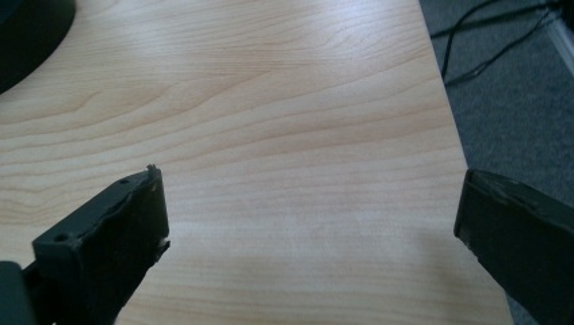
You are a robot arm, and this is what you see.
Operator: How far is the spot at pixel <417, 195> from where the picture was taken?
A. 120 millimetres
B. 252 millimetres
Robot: A. 120 millimetres
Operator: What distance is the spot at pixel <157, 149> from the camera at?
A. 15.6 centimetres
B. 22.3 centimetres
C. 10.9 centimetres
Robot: A. 15.6 centimetres
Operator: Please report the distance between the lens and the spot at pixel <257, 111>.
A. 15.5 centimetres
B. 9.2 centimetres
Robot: A. 15.5 centimetres
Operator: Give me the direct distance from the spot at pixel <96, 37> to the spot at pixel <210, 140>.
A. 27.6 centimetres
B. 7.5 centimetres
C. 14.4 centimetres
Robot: C. 14.4 centimetres
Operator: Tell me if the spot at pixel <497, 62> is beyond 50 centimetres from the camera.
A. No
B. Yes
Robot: B. Yes
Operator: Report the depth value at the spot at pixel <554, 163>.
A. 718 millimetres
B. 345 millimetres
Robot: A. 718 millimetres
